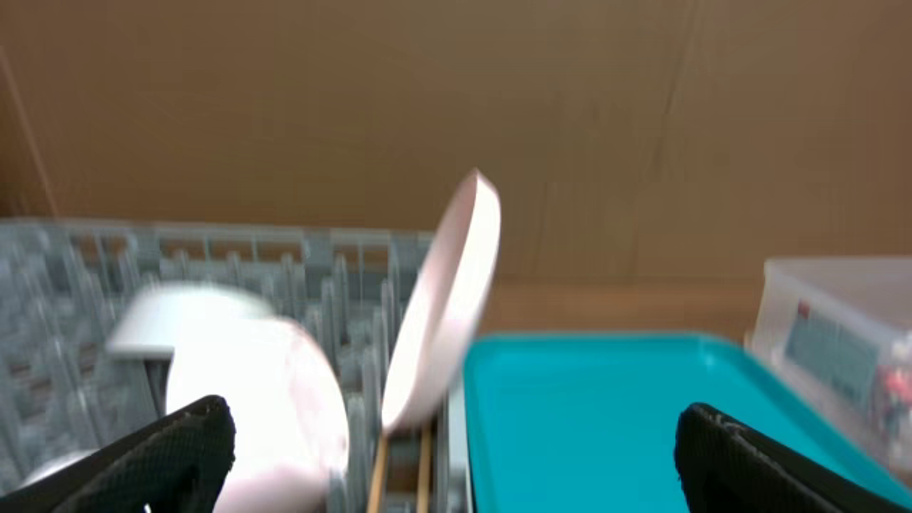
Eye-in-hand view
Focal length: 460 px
the plate located at (449, 305) forward offset from the gripper tips along the tool axis - 5.2 inches
